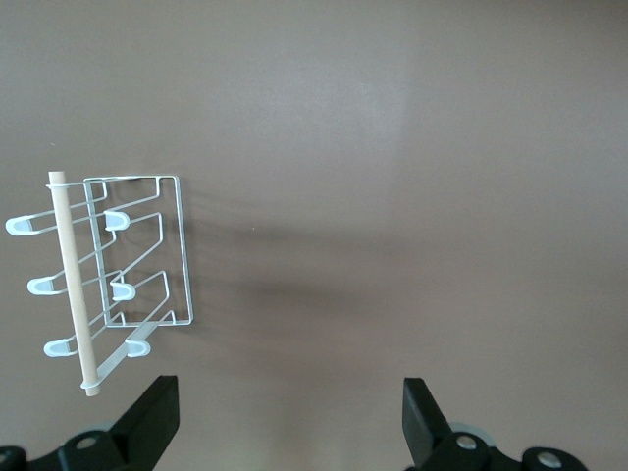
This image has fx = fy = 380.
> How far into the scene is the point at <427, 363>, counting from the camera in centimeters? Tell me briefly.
Close to 61.6 centimetres.
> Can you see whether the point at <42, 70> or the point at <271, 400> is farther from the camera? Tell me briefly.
I'd go with the point at <271, 400>.
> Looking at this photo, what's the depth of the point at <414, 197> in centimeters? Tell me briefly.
It's roughly 55.6 centimetres from the lens.
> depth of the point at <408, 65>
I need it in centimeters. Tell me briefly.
That's 51.5 centimetres.
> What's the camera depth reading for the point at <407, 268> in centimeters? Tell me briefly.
About 58.0 centimetres.
